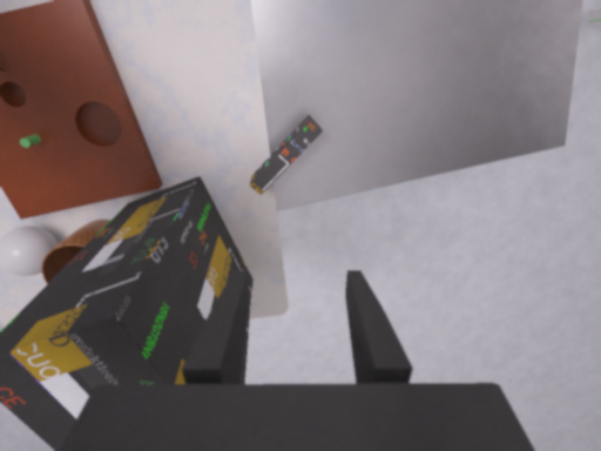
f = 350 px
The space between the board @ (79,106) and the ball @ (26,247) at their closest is 7 mm.
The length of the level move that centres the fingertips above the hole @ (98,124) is 183 mm.
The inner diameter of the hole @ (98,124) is 43 mm.
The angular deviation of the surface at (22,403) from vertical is 90°.
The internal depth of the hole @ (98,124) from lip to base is 11 mm.
